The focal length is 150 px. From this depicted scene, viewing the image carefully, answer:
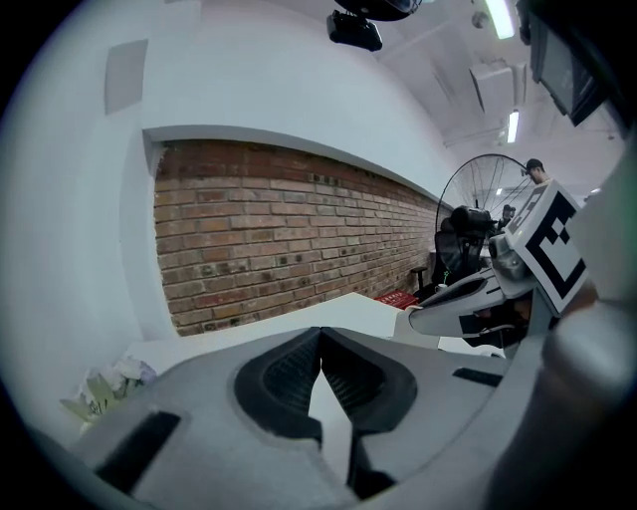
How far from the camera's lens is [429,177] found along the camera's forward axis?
1387 millimetres

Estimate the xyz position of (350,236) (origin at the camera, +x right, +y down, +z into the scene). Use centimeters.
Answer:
(20.0, -10.7, 90.8)

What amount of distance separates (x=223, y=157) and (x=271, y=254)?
474mm

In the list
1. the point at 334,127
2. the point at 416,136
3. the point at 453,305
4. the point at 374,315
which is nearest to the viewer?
the point at 453,305

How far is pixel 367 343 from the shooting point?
80mm

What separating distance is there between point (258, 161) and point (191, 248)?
465mm

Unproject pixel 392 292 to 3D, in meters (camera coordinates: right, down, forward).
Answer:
(0.591, 0.306, 1.106)

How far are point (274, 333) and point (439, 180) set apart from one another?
253.8 cm

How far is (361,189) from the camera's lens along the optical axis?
3.124ft

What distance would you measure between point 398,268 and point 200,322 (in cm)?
143.1

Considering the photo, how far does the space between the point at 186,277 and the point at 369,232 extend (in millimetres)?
1048

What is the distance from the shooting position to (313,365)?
0.090m

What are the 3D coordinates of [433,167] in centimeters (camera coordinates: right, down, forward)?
(149.6, -112.2, 151.4)

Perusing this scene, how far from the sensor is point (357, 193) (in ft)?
3.061

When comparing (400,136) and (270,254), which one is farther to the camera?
(400,136)

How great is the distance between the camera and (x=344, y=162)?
0.863m

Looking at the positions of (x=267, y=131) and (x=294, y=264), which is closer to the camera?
(x=267, y=131)

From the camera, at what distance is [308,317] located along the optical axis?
0.455 metres

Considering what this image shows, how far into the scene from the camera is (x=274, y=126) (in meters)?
0.470

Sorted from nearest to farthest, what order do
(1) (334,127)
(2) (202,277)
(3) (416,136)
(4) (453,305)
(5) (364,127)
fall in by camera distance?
(4) (453,305), (2) (202,277), (1) (334,127), (5) (364,127), (3) (416,136)

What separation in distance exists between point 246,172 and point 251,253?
1.159 feet

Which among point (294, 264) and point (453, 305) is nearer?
point (453, 305)

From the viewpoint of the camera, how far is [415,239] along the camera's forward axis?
1.437m
